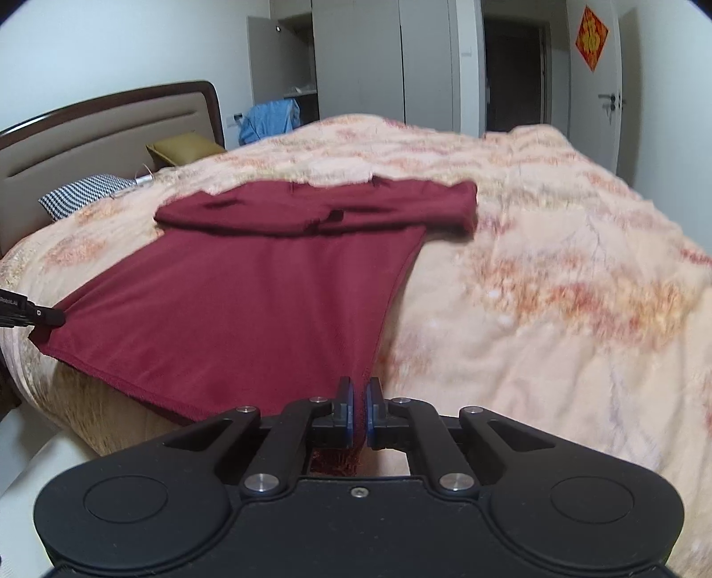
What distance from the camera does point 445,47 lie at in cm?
210.4

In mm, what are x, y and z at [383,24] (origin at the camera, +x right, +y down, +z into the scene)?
(198, -2456, 2117)

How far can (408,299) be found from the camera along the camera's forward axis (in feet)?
0.911

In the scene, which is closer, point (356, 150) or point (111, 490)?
point (111, 490)

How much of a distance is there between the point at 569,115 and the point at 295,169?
272.7 cm

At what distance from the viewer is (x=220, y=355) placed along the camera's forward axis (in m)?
0.220

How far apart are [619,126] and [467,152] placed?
1.592 m

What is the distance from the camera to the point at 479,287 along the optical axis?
28.9cm

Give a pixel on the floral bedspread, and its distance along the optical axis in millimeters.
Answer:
[556,311], 256 millimeters

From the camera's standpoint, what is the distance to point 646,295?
0.252 m

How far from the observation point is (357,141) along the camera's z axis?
4.108 ft

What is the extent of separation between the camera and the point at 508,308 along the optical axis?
267 millimetres

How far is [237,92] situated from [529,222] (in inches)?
113.71

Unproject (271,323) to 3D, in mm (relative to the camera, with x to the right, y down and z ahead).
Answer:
(-70, 13, 256)

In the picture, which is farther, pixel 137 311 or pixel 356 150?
pixel 356 150

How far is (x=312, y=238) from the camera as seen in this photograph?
1.277 ft

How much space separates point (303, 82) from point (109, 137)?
8.214 feet

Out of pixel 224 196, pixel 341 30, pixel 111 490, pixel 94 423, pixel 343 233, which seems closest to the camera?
pixel 111 490

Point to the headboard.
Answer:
[111, 129]
